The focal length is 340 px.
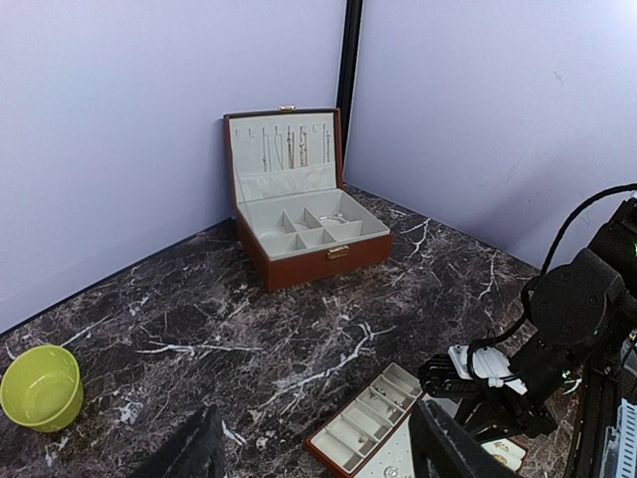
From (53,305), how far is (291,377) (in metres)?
0.42

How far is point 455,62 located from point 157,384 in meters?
0.81

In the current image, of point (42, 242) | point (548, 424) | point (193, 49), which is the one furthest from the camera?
point (193, 49)

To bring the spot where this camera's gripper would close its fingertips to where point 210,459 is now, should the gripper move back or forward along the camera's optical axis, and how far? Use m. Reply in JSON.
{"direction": "back", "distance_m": 0.025}

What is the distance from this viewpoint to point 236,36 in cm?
53.4

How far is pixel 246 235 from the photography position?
57.4 centimetres

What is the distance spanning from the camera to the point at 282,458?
0.30 meters

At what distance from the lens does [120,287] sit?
1.614 feet

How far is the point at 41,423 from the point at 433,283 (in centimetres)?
60.2

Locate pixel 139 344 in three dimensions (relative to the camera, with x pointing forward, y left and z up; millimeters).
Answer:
(408, 230, -140)

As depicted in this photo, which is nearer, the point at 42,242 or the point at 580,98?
the point at 42,242

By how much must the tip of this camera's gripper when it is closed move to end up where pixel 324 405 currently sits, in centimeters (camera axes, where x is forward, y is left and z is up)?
(27.2, -1.4, -13.7)

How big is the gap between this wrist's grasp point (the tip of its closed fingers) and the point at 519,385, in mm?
240

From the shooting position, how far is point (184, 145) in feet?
1.83

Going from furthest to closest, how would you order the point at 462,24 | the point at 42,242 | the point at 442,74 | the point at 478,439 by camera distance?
the point at 442,74 → the point at 462,24 → the point at 42,242 → the point at 478,439

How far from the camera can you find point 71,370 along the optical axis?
0.32 meters

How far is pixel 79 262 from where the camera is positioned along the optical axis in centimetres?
47.4

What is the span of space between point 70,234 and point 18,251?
0.09 m

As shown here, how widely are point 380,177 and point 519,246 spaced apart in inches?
15.89

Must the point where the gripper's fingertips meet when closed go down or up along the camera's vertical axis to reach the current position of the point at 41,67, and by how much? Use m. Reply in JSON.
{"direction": "up", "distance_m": 0.283}

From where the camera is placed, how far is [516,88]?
0.58 meters

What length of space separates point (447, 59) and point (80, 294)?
0.87 m

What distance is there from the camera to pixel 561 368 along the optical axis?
0.23 meters

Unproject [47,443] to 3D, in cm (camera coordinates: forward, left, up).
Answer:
(26.0, 30.1, -23.2)

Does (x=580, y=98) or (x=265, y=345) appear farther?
(x=580, y=98)

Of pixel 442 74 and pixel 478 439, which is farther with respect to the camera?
pixel 442 74

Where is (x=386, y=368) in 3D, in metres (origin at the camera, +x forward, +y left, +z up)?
(0.387, -0.092, -0.155)
